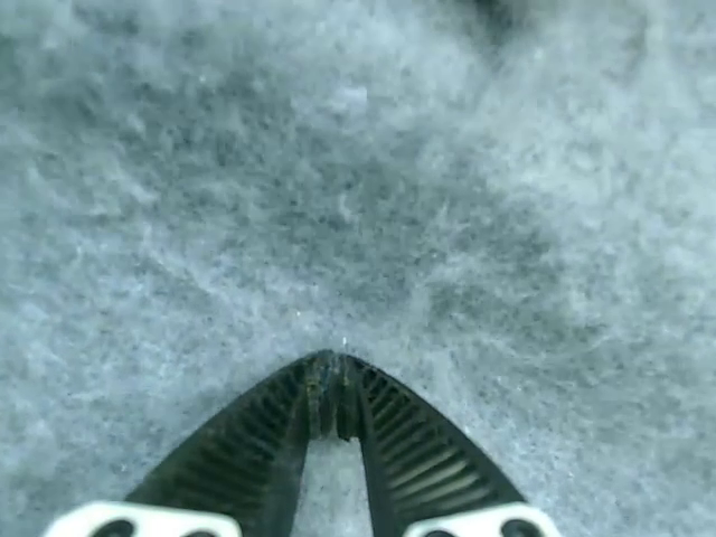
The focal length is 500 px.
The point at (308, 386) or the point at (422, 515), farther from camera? point at (308, 386)
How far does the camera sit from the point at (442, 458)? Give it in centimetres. 9.9
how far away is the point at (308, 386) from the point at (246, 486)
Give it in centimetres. 3.1
